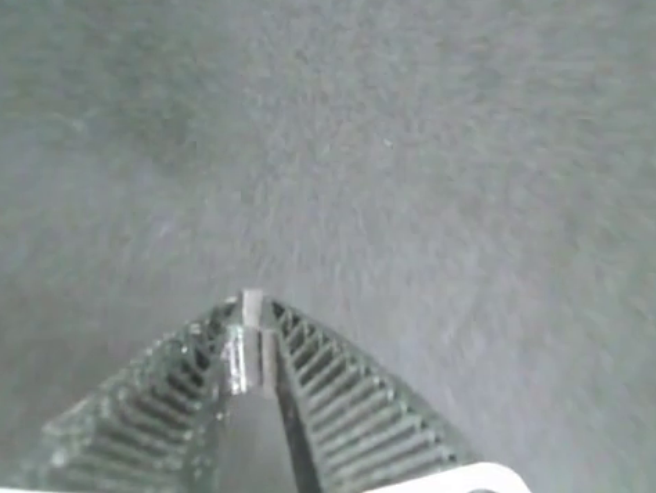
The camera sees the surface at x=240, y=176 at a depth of 0.181 m.
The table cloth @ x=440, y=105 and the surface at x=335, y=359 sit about 0.103 m from each other.
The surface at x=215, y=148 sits 0.179 m from the camera.
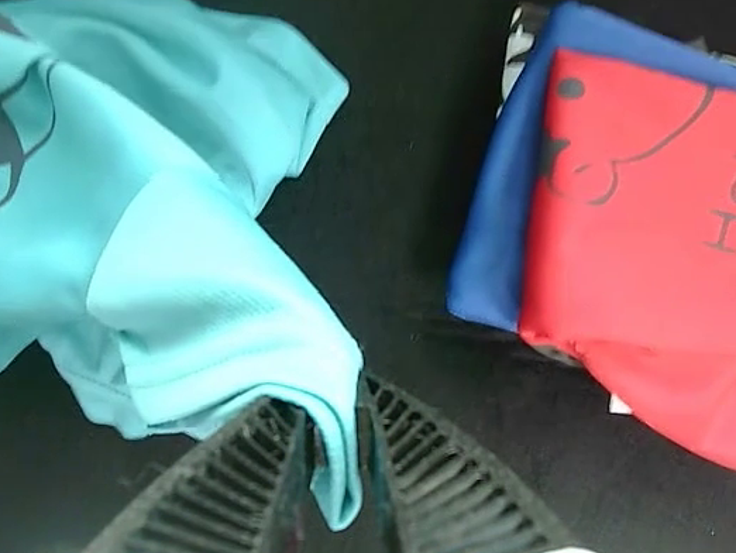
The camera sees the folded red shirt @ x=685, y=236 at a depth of 0.242 m.
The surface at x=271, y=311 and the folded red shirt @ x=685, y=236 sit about 0.183 m from each other.
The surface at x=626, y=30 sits 0.261 m from the camera.
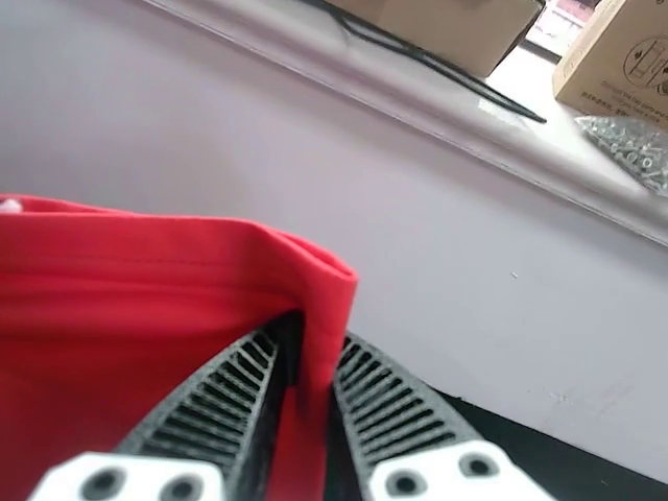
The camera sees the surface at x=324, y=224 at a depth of 0.367 m.
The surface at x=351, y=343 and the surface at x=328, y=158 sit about 0.236 m from each other.
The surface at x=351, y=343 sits 0.119 m from the camera.
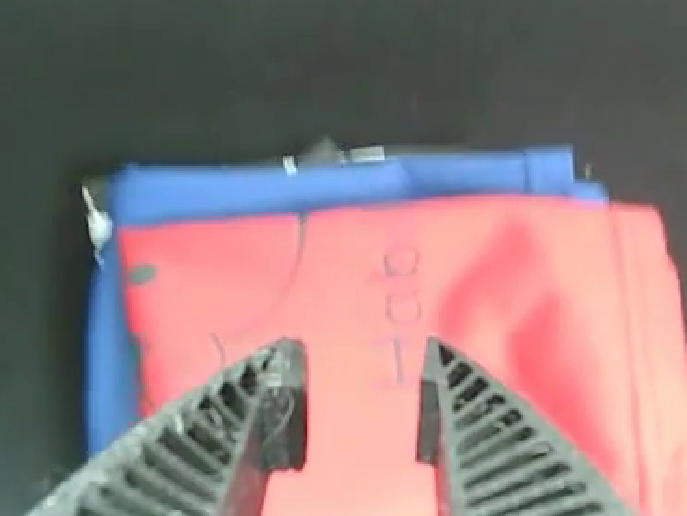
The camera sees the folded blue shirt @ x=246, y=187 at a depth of 0.286 m.
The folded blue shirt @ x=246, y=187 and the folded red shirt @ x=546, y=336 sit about 0.111 m from each other.
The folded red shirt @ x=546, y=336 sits 0.260 m from the camera.
